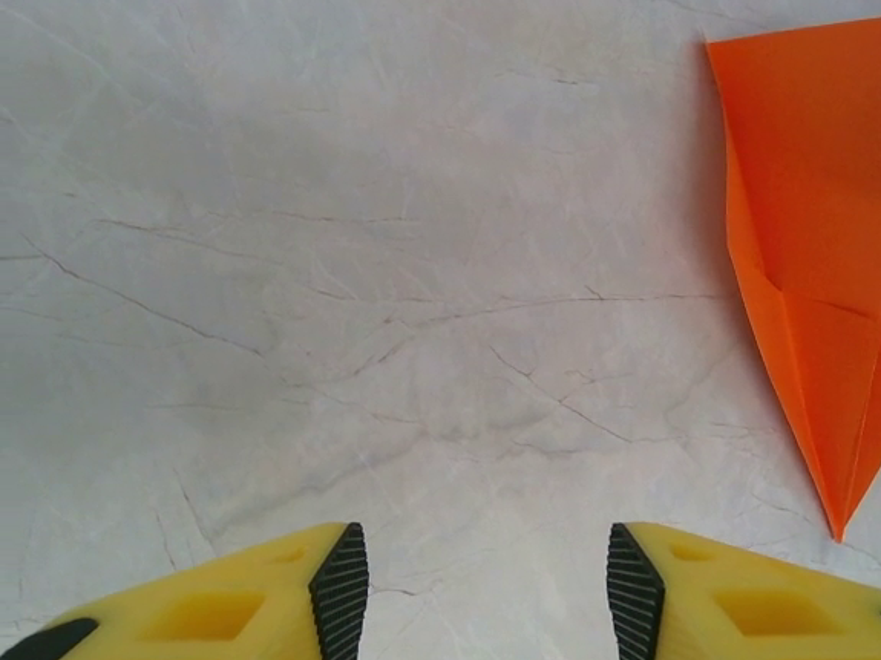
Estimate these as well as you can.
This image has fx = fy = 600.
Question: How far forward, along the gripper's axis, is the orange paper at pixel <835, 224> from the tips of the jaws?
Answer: 14.0 centimeters forward.

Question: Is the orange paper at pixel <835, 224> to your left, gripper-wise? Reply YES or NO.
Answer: NO

